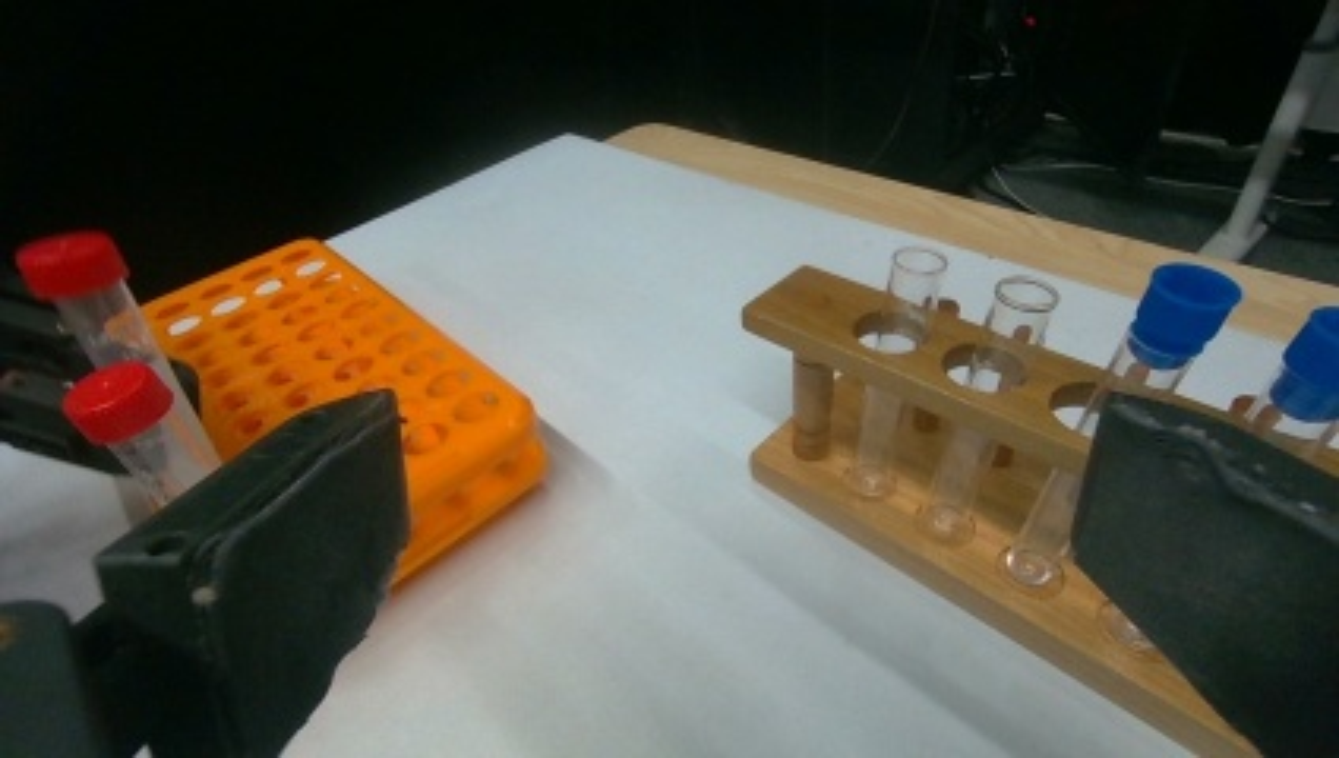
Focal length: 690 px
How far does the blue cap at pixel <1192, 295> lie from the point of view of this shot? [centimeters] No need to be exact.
Maybe 14 centimeters.
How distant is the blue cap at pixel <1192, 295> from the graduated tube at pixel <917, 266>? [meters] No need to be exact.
Straight line: 0.07 meters.
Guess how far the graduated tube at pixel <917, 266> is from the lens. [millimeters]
About 192 millimeters.
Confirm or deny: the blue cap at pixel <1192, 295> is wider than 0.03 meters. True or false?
false
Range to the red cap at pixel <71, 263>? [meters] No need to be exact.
Roughly 0.17 meters.
